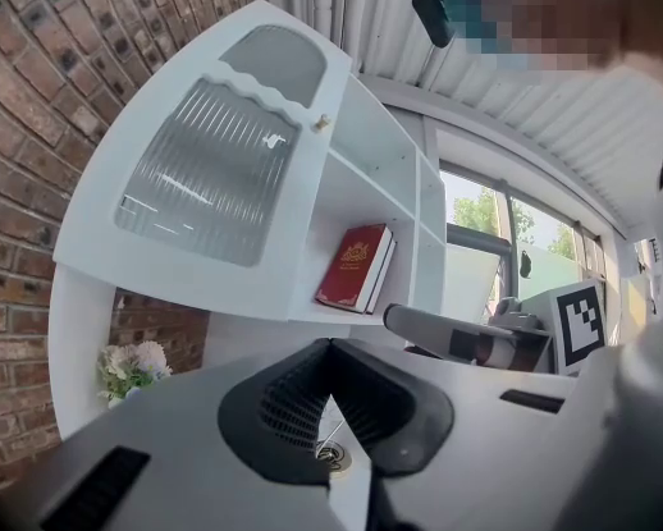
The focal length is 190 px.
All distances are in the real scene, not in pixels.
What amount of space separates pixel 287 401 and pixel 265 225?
226 millimetres

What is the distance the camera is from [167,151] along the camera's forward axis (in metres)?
0.17

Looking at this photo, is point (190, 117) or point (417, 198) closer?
point (190, 117)

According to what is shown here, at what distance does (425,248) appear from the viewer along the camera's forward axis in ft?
2.62

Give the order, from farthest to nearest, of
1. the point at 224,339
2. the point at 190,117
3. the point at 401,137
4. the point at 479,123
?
the point at 479,123
the point at 224,339
the point at 401,137
the point at 190,117

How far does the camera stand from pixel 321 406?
4.00 inches

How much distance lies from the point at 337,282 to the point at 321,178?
29.3 cm

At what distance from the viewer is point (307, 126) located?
0.951 ft

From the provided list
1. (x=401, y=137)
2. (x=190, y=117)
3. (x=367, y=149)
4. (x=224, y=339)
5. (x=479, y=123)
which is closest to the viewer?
(x=190, y=117)

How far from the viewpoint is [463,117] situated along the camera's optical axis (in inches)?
40.90

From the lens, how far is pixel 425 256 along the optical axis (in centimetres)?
79.4

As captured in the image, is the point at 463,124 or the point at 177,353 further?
the point at 463,124

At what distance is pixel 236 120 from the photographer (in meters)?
0.22

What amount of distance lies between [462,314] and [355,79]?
64.46 inches

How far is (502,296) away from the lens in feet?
4.30

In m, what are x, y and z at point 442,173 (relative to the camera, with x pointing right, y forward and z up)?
(1.003, 1.470, 0.810)

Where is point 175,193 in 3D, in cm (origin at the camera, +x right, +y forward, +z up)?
(-19.1, 18.9, 8.2)

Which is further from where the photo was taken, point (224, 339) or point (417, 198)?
point (224, 339)

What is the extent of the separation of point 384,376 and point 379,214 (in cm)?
55.0

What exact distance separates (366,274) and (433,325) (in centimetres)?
36.5

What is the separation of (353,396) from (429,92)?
1850 mm

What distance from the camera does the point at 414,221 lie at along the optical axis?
569mm

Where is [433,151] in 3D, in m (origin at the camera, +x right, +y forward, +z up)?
(0.704, 1.092, 0.768)
